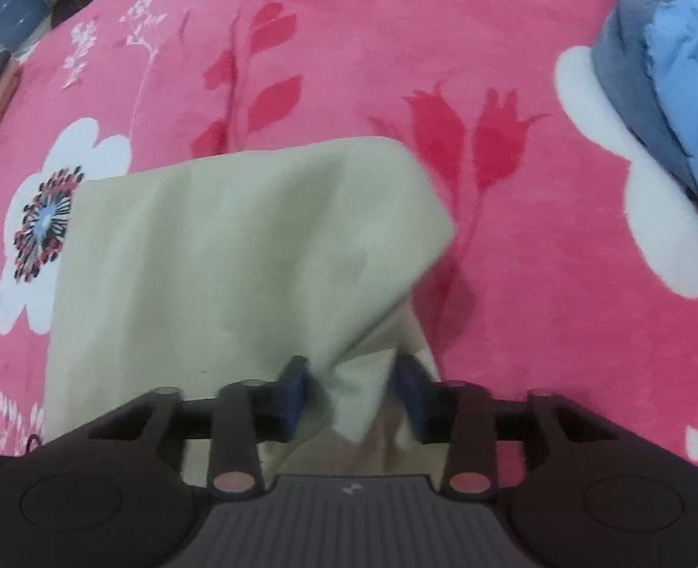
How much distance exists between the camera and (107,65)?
0.375 m

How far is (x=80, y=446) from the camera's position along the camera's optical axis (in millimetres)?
58

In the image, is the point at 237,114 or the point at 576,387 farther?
the point at 237,114

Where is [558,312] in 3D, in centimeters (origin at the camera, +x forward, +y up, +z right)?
(18.0, -1.4, 10.5)

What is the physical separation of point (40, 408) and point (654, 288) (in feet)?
1.454

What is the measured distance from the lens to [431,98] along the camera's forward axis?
23.9 cm

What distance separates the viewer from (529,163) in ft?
0.683

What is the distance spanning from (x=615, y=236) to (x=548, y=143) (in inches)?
2.72

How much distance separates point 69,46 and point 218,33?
1.274ft

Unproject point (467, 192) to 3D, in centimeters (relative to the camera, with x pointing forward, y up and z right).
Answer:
(21.2, 5.1, 6.6)

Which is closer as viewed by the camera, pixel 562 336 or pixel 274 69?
pixel 562 336

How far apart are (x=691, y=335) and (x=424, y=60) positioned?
247mm

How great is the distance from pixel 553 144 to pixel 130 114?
0.361 m

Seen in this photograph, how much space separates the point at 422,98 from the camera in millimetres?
240

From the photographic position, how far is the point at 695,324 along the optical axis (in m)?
0.155

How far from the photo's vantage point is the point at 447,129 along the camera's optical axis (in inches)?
8.97

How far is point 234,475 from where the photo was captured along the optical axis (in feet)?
0.197

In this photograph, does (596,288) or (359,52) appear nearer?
(596,288)

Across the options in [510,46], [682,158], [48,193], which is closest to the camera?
[682,158]

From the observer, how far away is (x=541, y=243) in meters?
0.193

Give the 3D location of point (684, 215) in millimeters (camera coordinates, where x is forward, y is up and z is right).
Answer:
(172, 42, 199)

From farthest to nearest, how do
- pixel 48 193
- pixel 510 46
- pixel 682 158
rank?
pixel 48 193, pixel 510 46, pixel 682 158

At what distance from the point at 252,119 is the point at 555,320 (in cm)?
24.1
